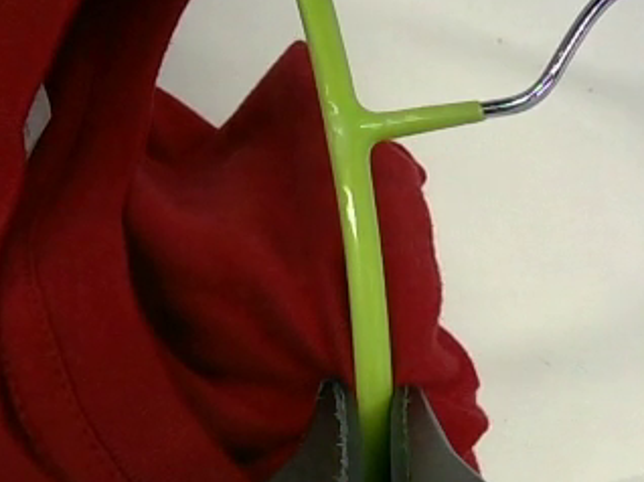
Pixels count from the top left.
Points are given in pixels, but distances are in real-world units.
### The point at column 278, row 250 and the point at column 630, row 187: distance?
About 47.0 centimetres.

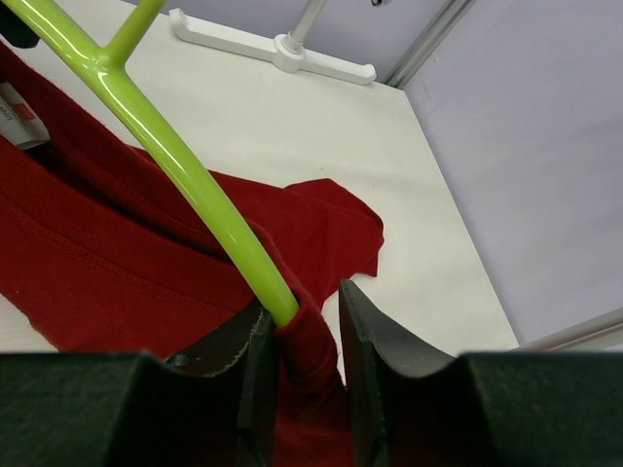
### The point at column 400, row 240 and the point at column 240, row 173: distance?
About 24.7 centimetres.

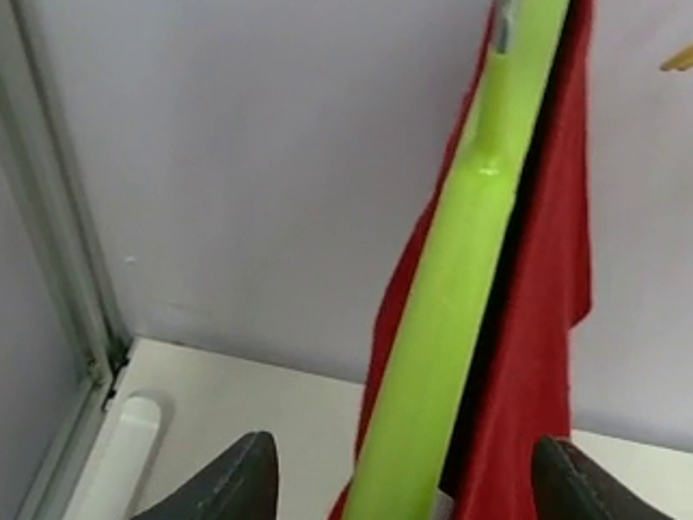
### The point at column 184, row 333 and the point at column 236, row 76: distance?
About 26.5 centimetres.

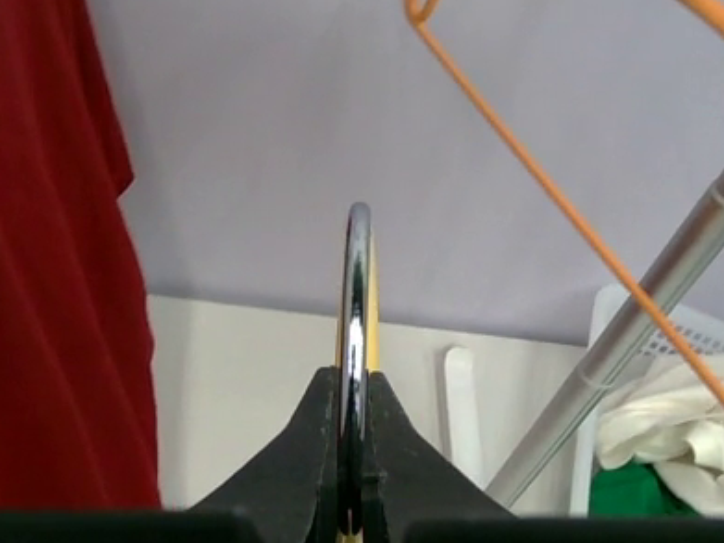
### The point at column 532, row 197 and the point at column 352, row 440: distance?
About 54.8 centimetres.

